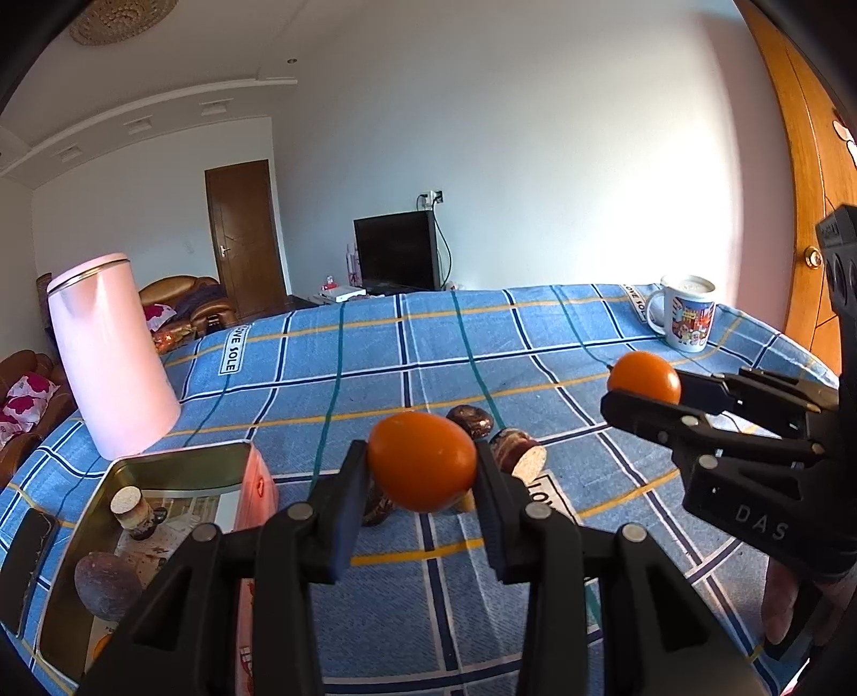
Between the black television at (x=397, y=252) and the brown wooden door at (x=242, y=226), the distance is 2970 millimetres.
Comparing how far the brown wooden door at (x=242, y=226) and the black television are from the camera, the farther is the brown wooden door.
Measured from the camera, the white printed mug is 325 millimetres away.
